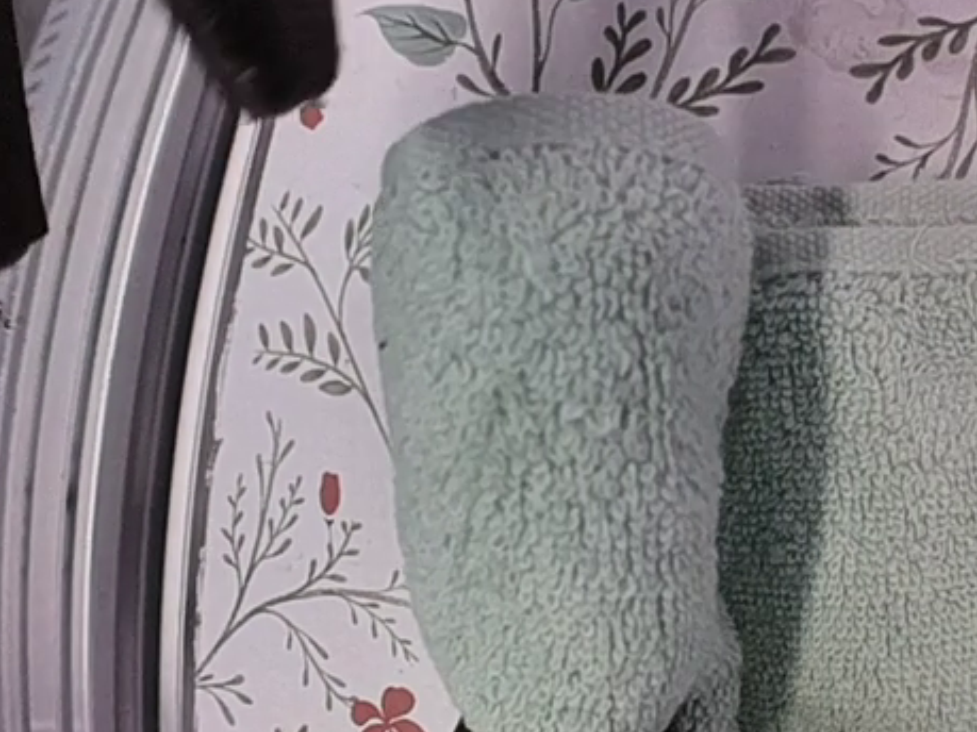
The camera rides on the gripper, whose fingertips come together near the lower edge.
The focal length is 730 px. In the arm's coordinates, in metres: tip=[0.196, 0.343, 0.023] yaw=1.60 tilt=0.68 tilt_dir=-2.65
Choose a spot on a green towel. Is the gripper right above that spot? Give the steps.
Green towel: pixel (946, 705)
Where the gripper would land: (568, 729)
Offset right in the picture ~ 0.053 m
Offset up in the picture ~ 0.001 m
Picture right, in the arm's axes = (cos(yaw), sin(yaw)) = (cos(1.60), sin(1.60)) = (-0.029, 1.000)
Picture up, in the arm's axes = (-sin(yaw), cos(yaw)) = (-1.000, -0.029)
Move = offset right * picture right + offset up * picture up = 0.053 * (-0.029, 1.000) + 0.001 * (-1.000, -0.029) = (-0.003, 0.053) m
Target = tip + move = (0.196, 0.343) + (-0.003, 0.053) = (0.193, 0.396) m
Distance to move = sqrt((-0.003)**2 + 0.053**2) = 0.053 m
Lined up (within 0.02 m)? 0.053 >= 0.02, so no
